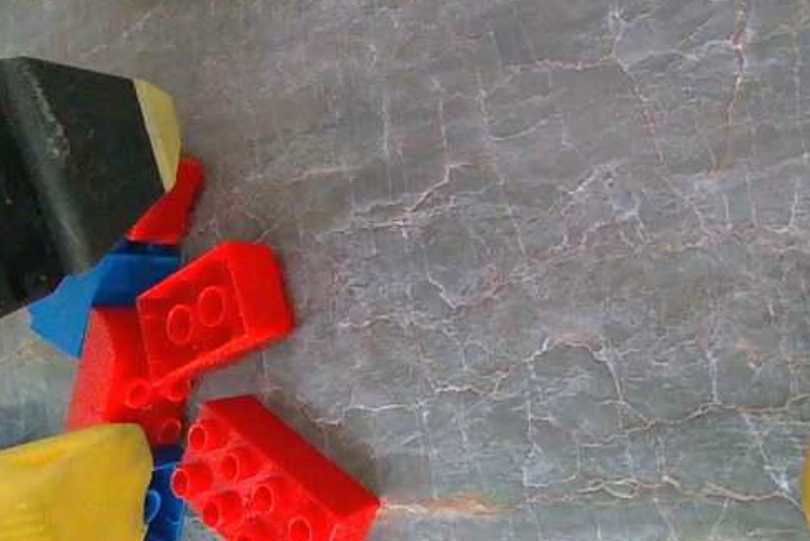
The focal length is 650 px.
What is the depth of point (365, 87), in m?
0.216
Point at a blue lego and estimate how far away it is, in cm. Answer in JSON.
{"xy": [130, 272], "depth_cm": 23.1}
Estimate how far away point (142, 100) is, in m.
0.195
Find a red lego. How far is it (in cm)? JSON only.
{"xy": [163, 225], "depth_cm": 23.7}
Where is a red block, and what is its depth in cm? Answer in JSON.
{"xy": [293, 516], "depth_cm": 18.5}
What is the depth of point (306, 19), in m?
0.232
